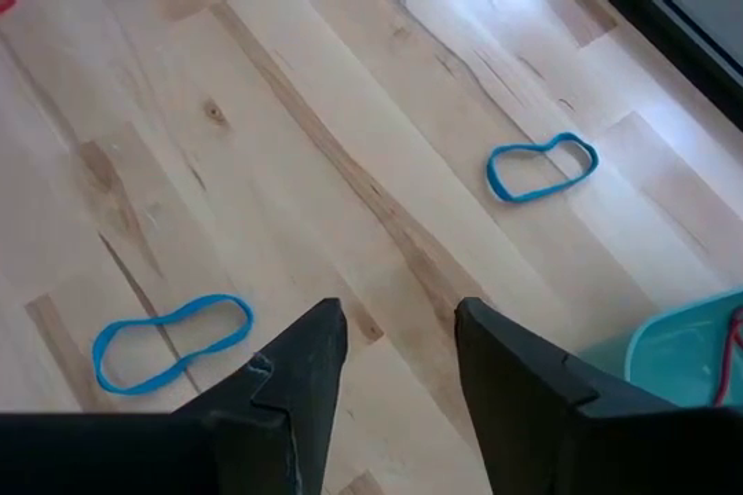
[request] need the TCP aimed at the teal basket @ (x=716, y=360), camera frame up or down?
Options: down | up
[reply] down
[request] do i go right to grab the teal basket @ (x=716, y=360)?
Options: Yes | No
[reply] Yes
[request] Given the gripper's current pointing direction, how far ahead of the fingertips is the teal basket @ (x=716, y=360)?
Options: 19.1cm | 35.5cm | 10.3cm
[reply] 10.3cm
